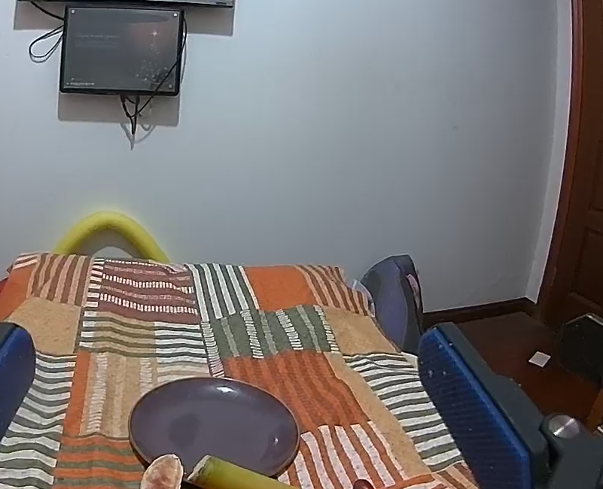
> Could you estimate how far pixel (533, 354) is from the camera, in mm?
Roughly 1925 millimetres.
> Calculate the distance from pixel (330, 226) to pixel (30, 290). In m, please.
The distance is about 1.247 metres.
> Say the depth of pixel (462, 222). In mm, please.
I'd estimate 2038 millimetres.
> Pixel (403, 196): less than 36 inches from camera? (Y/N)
N
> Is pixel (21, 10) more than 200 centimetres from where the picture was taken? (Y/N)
N
